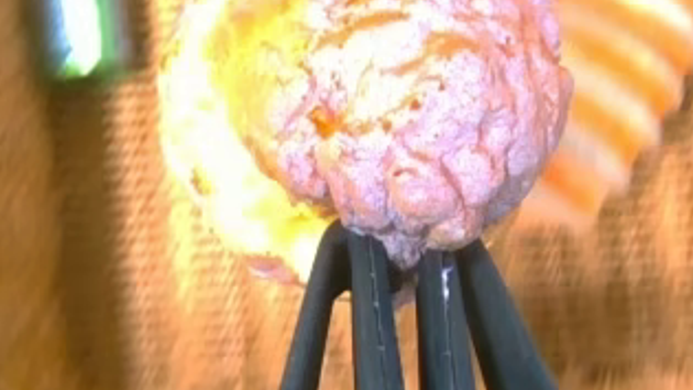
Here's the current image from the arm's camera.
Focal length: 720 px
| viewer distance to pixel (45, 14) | 248 millimeters. |
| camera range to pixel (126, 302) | 258 millimeters. |
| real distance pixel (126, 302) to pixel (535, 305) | 149 millimeters. |
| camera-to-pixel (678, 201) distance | 261 millimeters. |
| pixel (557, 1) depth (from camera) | 228 millimeters. |
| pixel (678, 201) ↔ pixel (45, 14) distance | 232 millimeters. |
